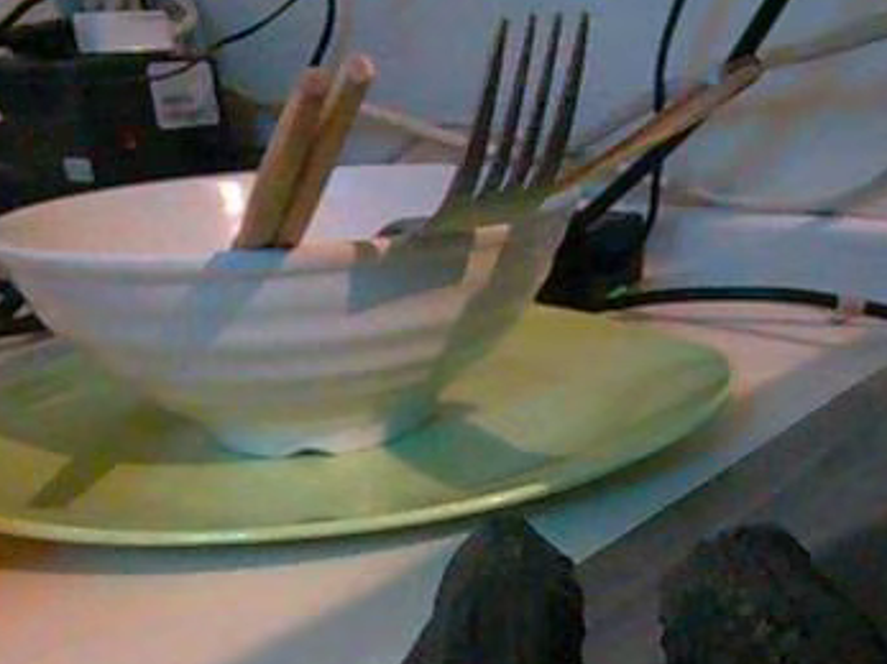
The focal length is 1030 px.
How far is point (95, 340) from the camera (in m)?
0.249
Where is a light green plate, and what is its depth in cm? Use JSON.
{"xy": [57, 453], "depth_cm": 28.6}
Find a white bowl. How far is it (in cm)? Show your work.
Position in the image: (323, 346)
Edge pixels: (53, 328), (532, 296)
Size in pixels = √((532 - 53)² + (328 - 296)²) = 480 px
Actual size ≈ 12.0 cm
Depth = focal length · actual size / size in pixels = 1030 · 12.0 / 480 = 25.8 cm
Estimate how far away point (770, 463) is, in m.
0.284
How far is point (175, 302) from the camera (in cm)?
22.9
